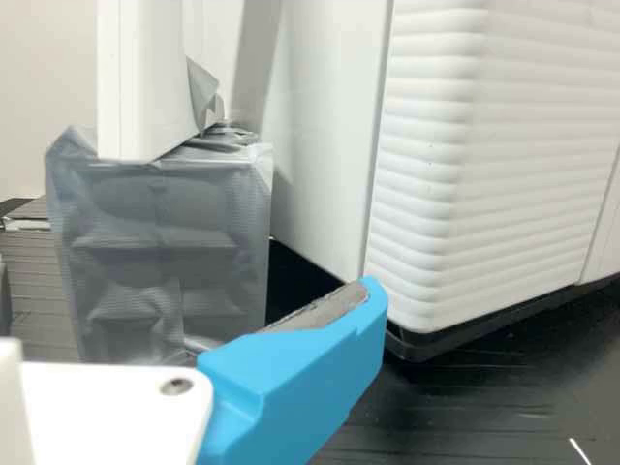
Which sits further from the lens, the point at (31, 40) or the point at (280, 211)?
The point at (31, 40) is deeper.
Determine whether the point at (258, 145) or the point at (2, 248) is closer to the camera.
the point at (258, 145)
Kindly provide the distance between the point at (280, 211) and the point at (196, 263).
About 8.5 cm, straight-line.
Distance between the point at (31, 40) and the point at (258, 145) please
It comes to 56.1 cm.
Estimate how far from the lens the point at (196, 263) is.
Maybe 19.9 cm.
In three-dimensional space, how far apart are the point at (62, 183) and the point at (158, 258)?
I get 5.0 cm.
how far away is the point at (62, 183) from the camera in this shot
17.8 cm from the camera.
